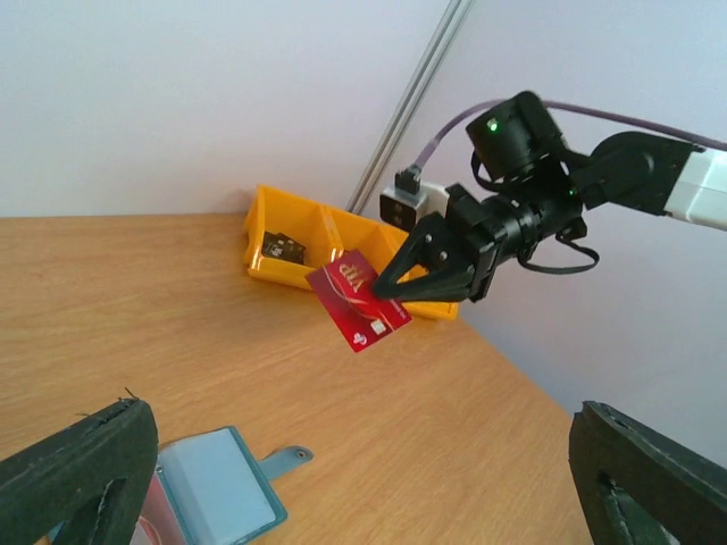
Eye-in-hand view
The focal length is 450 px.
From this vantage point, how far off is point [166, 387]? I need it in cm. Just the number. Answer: 43.6
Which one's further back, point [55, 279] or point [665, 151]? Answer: point [55, 279]
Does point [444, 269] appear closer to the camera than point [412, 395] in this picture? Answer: Yes
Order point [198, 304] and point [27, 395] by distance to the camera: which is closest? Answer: point [27, 395]
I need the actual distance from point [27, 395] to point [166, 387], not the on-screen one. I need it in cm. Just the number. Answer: 11.1
